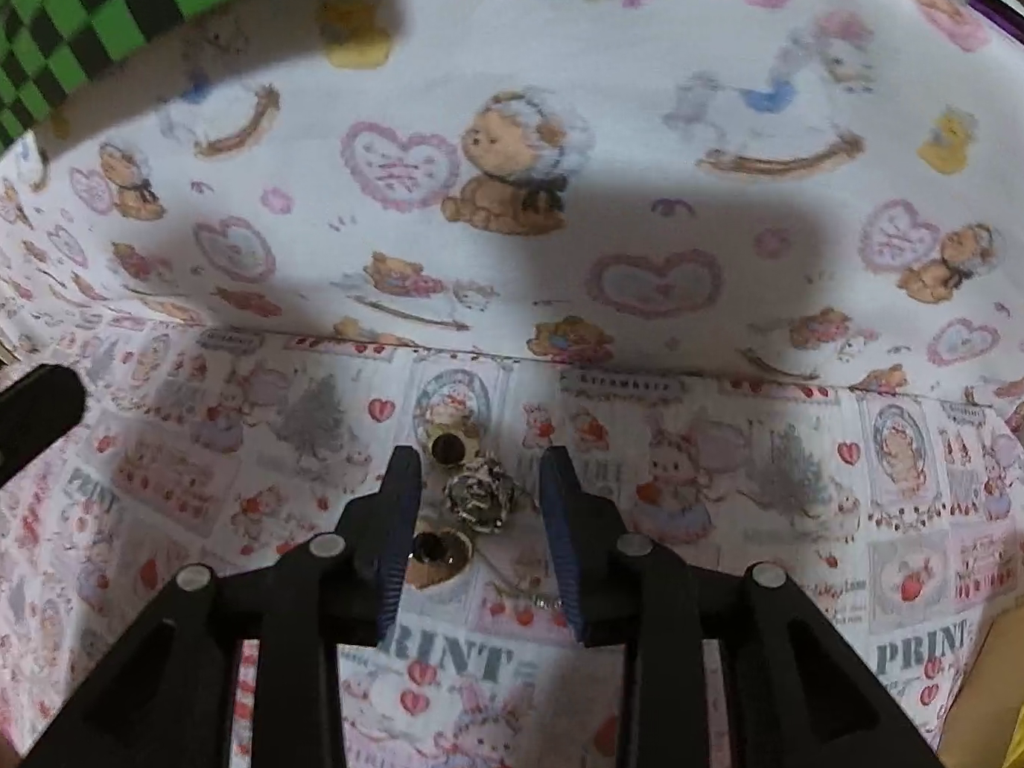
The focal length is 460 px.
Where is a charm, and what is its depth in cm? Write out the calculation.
Position in the image: (482, 496)
Edge pixels: (458, 519), (506, 472)
Apparent size = √((506 - 458)² + (519 - 472)²) = 67 px
Real size ≈ 2.1 cm
Depth = focal length × real size / apparent size = 460 × 2.1 / 67 = 14.4 cm
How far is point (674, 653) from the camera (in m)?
0.051
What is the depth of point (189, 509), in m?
0.146
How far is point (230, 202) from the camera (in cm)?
11.8
